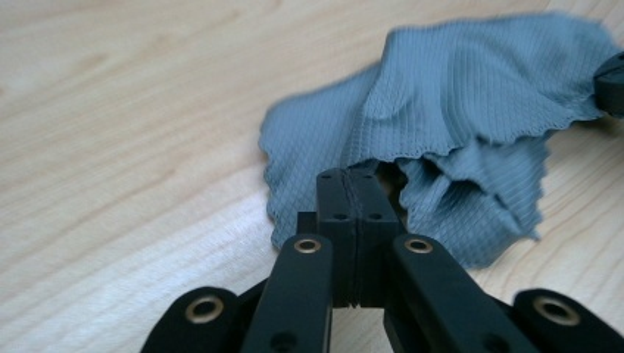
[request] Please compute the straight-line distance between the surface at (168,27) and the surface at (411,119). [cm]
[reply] 16.2 centimetres
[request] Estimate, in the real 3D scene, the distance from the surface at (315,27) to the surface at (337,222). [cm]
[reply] 16.7 centimetres
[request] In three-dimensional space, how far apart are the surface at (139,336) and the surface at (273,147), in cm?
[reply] 8.1 centimetres
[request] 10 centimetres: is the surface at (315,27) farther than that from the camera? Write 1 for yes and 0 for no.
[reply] 1
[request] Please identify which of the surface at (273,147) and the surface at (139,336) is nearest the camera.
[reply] the surface at (139,336)
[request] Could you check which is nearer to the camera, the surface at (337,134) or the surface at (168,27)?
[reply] the surface at (337,134)
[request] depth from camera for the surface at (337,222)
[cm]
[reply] 7.7 centimetres
